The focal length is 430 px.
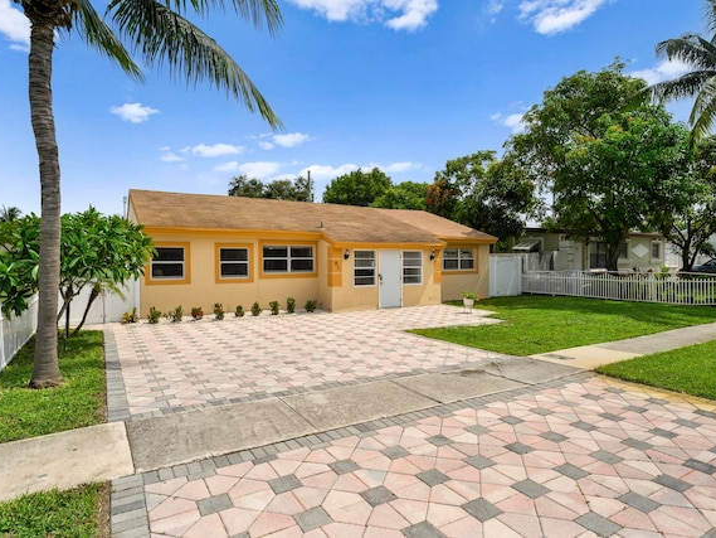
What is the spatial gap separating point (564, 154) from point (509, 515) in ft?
61.6

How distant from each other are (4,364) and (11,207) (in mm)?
72580

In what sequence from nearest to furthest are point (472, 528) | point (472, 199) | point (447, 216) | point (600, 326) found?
1. point (472, 528)
2. point (600, 326)
3. point (472, 199)
4. point (447, 216)

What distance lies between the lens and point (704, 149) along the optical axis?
2035 centimetres

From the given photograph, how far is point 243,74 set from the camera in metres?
7.59

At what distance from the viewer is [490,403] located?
537 centimetres

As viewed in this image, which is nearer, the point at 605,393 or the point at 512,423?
the point at 512,423

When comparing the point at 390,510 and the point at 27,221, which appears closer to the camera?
the point at 390,510

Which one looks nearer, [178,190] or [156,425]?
[156,425]

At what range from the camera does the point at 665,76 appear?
16.1m

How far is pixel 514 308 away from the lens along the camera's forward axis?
51.2 ft

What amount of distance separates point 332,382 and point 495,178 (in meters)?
19.0

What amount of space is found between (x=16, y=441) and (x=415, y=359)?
5.66m

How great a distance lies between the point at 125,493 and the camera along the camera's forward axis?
10.9 feet

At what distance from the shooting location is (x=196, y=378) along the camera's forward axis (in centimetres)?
668

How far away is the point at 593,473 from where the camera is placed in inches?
141

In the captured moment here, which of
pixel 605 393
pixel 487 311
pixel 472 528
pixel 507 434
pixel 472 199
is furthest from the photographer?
pixel 472 199

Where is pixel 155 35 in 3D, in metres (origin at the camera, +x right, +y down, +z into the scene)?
(-3.28, -3.78, 7.00)

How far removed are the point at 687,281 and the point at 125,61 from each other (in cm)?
1795

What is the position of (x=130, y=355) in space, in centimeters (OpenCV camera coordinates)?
(-436, 166, 828)

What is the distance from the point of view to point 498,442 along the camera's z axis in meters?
4.19

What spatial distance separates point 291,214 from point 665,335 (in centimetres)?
1265

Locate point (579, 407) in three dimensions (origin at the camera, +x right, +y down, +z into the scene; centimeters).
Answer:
(273, 171, 522)
